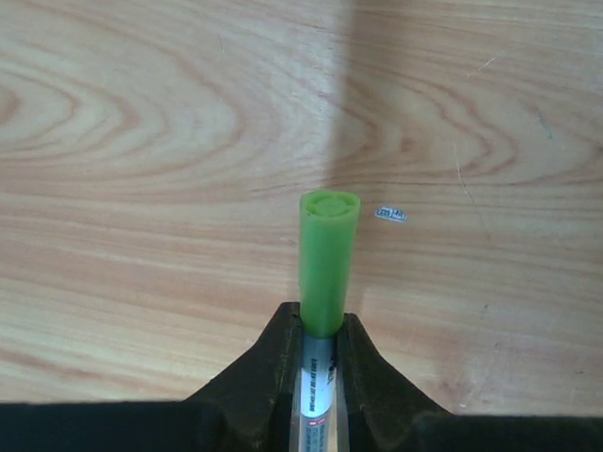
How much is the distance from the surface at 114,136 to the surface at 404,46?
3.4in
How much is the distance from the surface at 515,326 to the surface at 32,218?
6.4in
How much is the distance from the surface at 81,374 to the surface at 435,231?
6.6in
